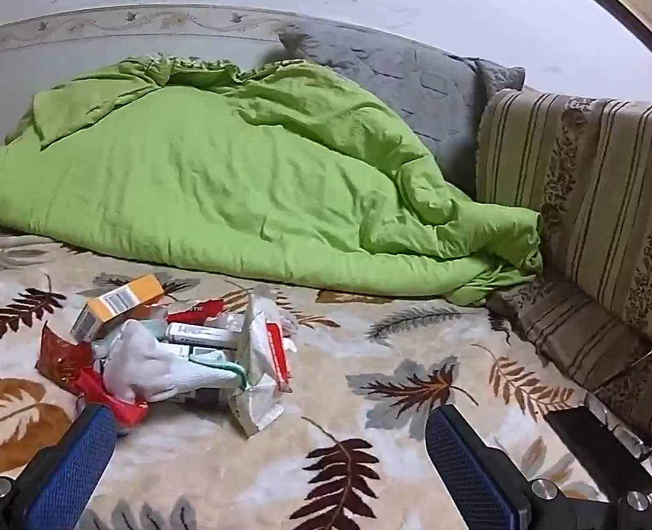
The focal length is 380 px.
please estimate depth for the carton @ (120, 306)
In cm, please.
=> 30.4cm
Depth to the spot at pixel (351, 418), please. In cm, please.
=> 32.7cm
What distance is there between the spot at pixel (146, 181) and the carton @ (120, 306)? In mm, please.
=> 385mm
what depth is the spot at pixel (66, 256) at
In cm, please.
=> 51.8cm
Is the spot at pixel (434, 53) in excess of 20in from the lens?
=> Yes
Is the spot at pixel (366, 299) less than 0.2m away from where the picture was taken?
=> No
